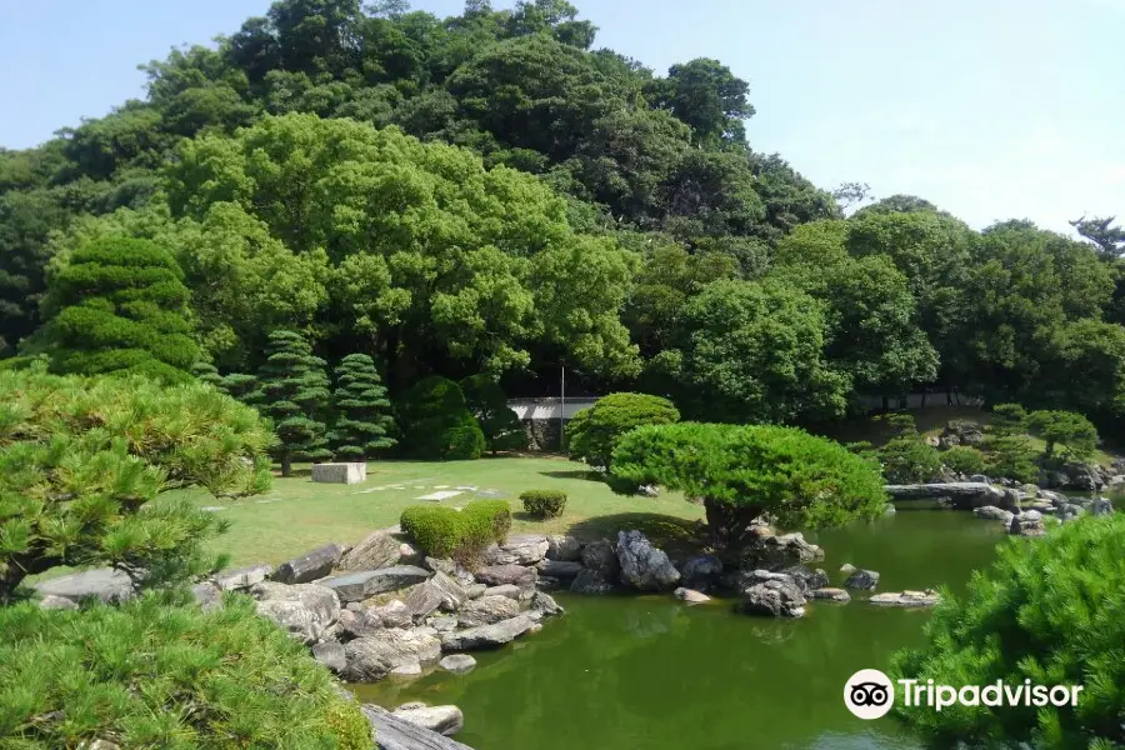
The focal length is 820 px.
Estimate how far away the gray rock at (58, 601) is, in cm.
741.0
